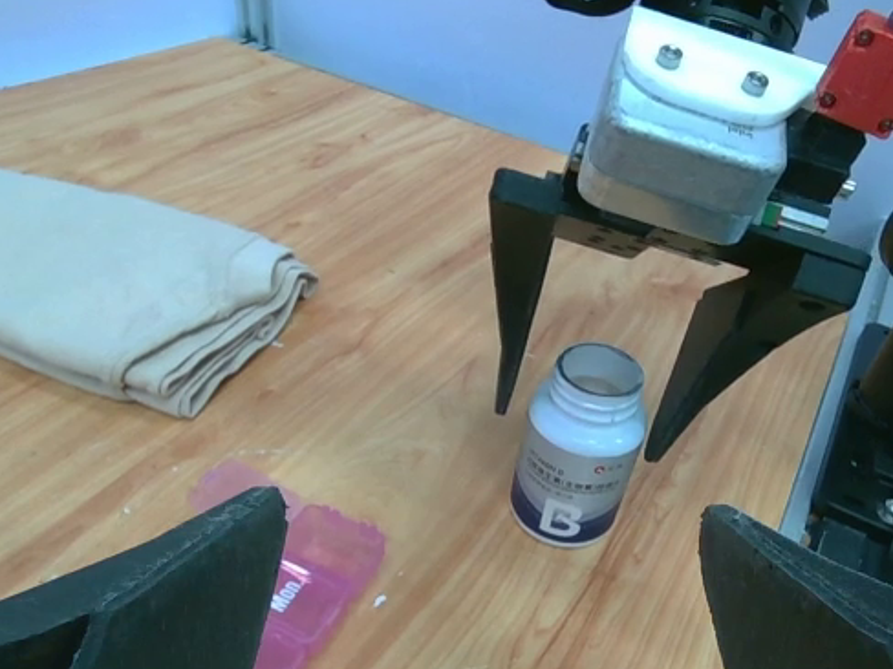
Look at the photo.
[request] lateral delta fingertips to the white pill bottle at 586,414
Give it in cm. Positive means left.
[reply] -3.4
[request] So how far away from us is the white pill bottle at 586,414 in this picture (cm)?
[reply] 27.9
